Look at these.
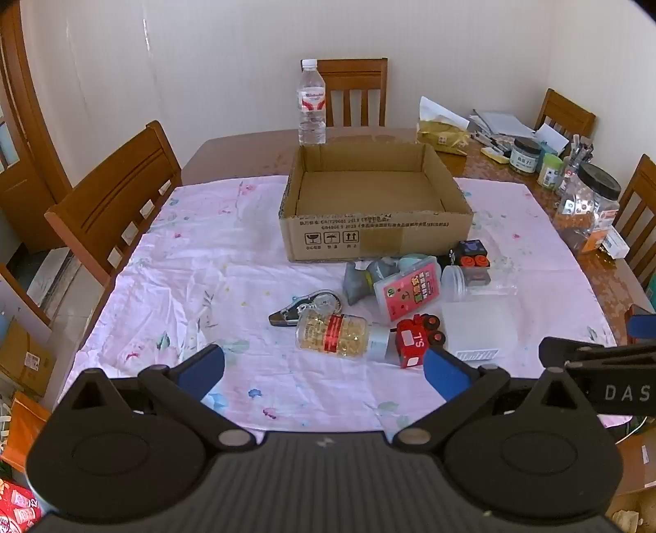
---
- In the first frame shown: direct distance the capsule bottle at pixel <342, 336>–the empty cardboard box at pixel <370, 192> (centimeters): 31.1
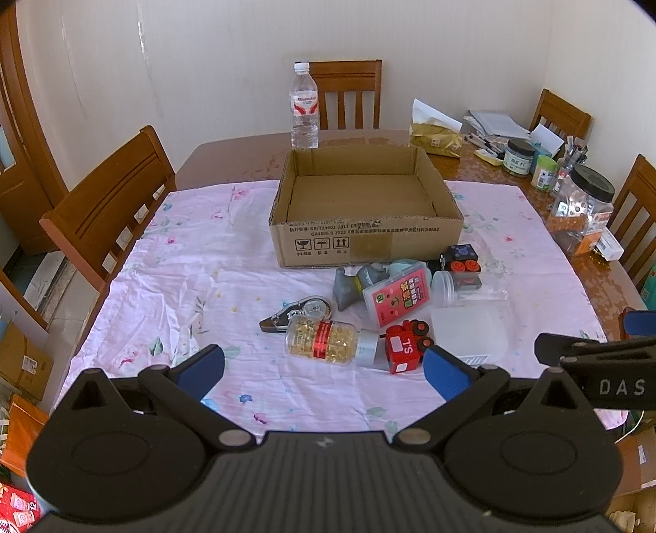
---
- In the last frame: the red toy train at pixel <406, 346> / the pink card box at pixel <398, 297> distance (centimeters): 6.4
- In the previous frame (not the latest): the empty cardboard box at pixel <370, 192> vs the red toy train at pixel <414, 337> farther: empty cardboard box
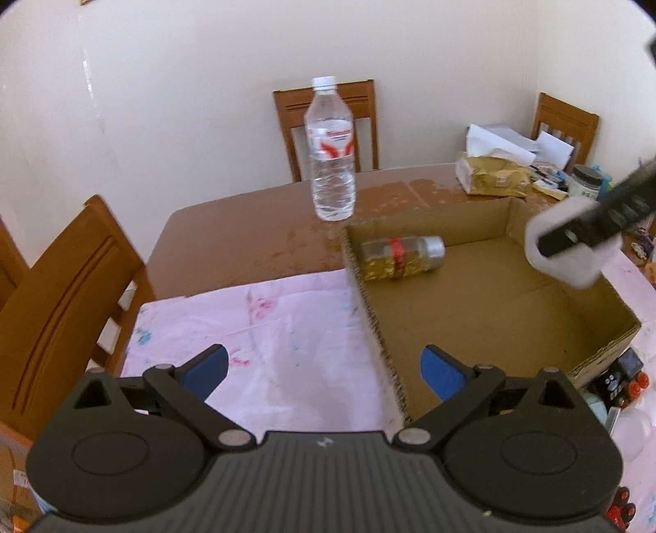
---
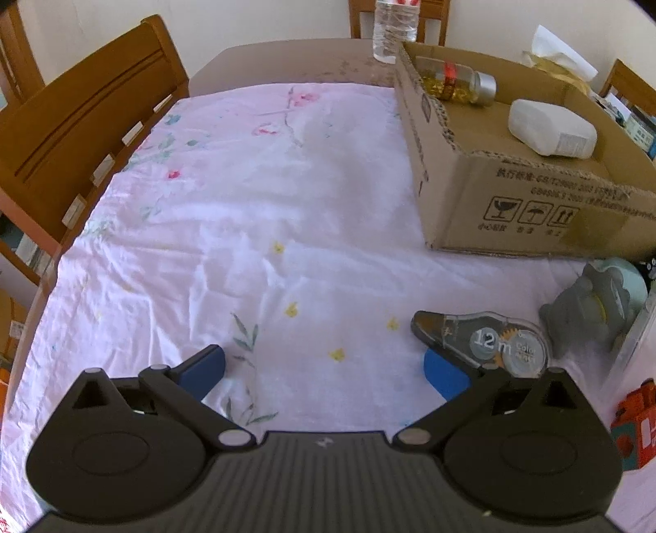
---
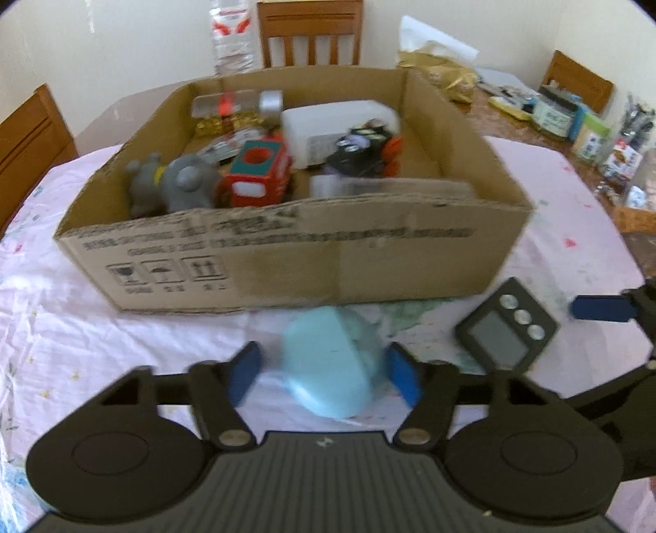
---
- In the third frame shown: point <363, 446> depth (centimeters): 5.7
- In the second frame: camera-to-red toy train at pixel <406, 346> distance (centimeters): 30.4
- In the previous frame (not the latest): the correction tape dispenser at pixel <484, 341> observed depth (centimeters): 14.3
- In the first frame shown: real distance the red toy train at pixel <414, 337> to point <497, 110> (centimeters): 159.3
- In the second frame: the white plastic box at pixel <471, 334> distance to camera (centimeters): 29.8
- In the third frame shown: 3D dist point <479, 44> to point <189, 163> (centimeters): 139.2
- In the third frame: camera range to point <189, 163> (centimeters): 112.7
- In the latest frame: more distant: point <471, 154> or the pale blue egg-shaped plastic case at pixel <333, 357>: point <471, 154>
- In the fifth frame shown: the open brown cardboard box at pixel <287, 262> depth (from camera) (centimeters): 14.2
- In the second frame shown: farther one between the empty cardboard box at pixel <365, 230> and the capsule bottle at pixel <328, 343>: empty cardboard box
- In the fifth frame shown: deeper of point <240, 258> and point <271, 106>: point <271, 106>
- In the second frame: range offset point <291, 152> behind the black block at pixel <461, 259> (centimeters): 16.7
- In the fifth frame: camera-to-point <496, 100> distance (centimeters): 41.2
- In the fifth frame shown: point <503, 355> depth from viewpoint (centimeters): 15.2
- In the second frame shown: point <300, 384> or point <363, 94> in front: point <300, 384>
